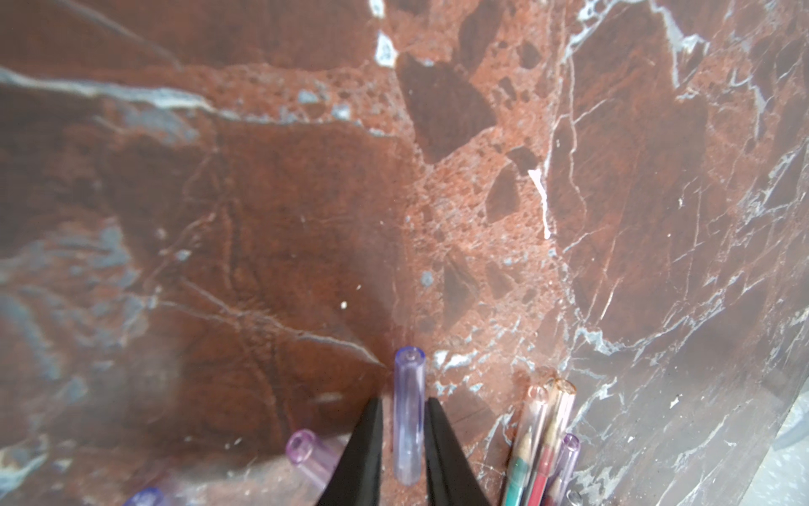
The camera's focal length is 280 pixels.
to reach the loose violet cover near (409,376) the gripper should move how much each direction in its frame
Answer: Right by 0.1 inches, up by 0.5 inches, forward by 0.1 inches.
